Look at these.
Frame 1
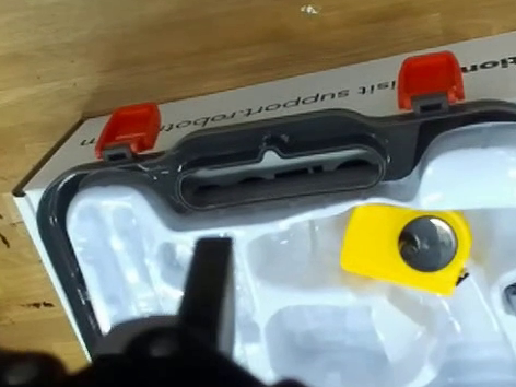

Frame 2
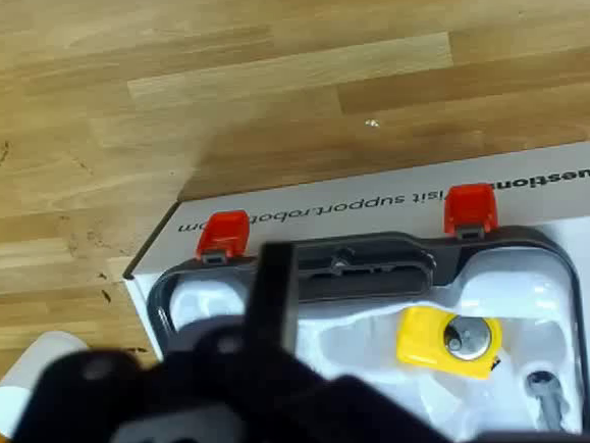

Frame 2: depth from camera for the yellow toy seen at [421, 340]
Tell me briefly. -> Roughly 475 millimeters.
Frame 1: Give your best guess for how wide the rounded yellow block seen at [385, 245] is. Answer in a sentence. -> It measures about 41 millimeters.
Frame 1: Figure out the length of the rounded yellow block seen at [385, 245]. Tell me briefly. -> close to 65 millimeters
